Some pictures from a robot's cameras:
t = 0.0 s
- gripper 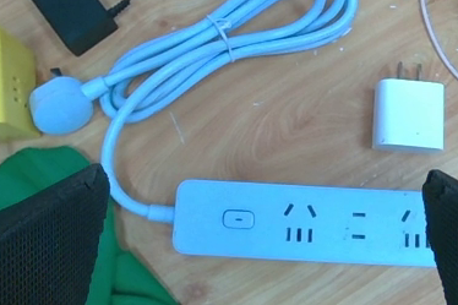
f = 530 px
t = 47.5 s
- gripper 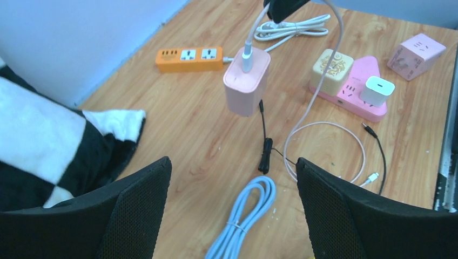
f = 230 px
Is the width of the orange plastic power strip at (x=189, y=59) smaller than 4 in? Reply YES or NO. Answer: YES
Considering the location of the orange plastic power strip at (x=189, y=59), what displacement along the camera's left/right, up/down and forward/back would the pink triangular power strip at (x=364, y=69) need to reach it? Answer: 14.1 in left / 1.8 in up / 3.4 in forward
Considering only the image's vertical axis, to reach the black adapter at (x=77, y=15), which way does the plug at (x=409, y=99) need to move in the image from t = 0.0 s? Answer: up
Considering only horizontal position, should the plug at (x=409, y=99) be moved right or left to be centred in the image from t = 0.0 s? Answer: left
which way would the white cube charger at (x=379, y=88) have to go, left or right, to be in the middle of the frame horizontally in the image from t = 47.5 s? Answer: left
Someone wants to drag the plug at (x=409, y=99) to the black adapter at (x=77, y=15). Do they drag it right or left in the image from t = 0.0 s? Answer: left
